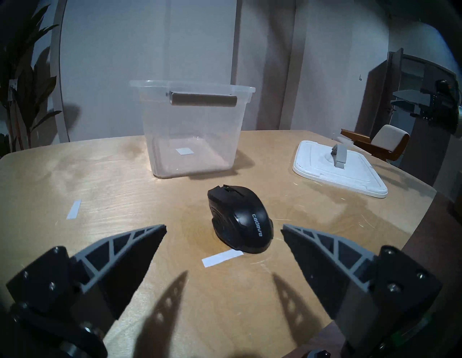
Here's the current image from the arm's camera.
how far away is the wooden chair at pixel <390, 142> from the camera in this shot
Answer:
The picture puts the wooden chair at pixel <390, 142> at a depth of 1.827 m.
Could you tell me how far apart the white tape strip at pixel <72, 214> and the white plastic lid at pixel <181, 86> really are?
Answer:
The white plastic lid at pixel <181, 86> lies at a distance from the white tape strip at pixel <72, 214> of about 0.233 m.
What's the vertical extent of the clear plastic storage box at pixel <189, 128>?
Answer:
The clear plastic storage box at pixel <189, 128> rises 0.156 m from the tabletop.
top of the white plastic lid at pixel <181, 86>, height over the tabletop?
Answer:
The top of the white plastic lid at pixel <181, 86> is 0.157 m above the tabletop.
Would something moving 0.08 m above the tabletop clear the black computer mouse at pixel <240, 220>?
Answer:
Yes.
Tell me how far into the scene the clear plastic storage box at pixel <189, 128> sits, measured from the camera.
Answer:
The camera's distance to the clear plastic storage box at pixel <189, 128> comes out to 0.284 m.
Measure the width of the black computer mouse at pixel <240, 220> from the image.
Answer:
The physical width of the black computer mouse at pixel <240, 220> comes out to 0.069 m.
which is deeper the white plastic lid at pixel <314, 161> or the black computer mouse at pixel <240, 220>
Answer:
From the camera's viewpoint, the farther of the white plastic lid at pixel <314, 161> and the black computer mouse at pixel <240, 220> is the white plastic lid.
